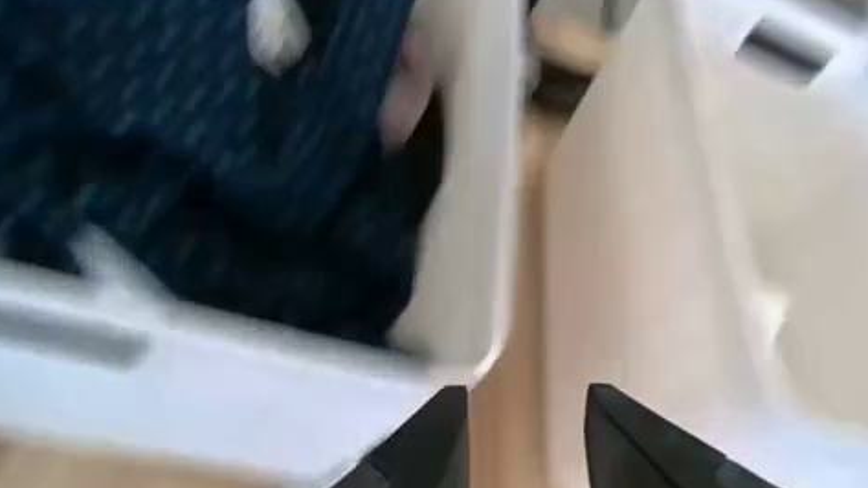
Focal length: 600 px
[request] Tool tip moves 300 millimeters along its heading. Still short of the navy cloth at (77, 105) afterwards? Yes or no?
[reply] No.
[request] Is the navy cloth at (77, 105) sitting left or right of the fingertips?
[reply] Left.
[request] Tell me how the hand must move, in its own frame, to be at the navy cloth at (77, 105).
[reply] 154 millimeters left, then 51 millimeters up, then 133 millimeters forward.
